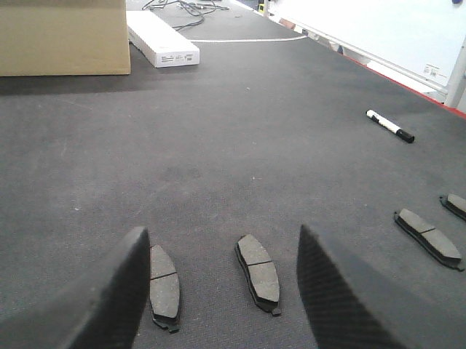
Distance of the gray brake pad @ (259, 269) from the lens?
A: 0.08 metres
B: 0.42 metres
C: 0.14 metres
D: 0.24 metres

B

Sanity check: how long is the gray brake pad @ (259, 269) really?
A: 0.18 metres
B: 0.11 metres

B

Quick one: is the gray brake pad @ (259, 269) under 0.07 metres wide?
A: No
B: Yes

B

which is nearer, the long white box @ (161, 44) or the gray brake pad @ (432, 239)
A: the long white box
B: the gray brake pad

B

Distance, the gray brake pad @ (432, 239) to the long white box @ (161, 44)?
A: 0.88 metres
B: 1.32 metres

A

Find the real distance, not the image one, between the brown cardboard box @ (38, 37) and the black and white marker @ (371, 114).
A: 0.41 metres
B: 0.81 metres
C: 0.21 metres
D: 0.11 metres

B

